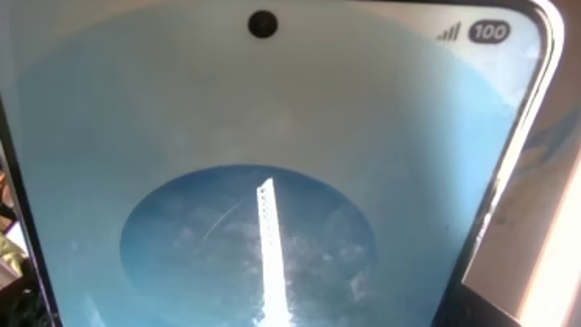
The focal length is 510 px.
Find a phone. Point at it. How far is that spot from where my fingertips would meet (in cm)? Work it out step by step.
Where the fingertips would meet: pixel (241, 298), depth ≈ 9.5 cm
Phone: pixel (262, 112), depth ≈ 7.0 cm
Forward = object depth − fingertip depth = 7.0 − 9.5 = -2.5 cm
Right of the fingertips ≈ 0.3 cm
Down from the fingertips ≈ -3.5 cm
Straight-line distance = √(forward² + right² + down²) = √((-2.5)² + 0.3² + (-3.5)²) = 4.3 cm
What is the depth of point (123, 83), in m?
0.068
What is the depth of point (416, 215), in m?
0.079
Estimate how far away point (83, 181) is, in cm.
7.6
